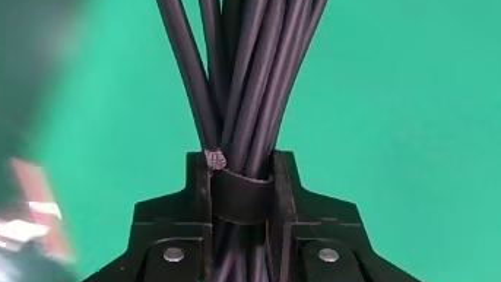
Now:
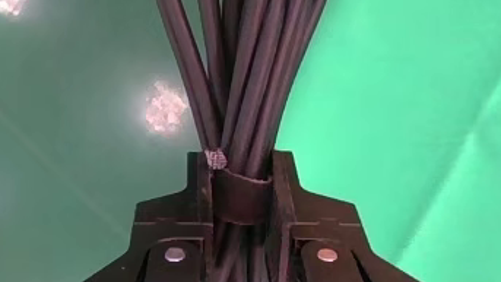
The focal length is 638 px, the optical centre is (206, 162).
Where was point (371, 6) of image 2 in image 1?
out of view
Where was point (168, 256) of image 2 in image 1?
on the gripper
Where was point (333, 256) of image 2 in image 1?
on the gripper
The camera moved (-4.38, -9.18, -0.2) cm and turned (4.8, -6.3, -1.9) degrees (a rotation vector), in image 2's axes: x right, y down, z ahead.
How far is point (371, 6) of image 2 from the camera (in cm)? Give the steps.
Same point in image 1: out of view, so can't triangulate
Estimated depth ≈ 39.1 cm
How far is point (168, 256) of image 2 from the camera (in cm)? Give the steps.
Same point in image 1: it moves with the camera, so can't triangulate
Estimated depth ≈ 12.3 cm
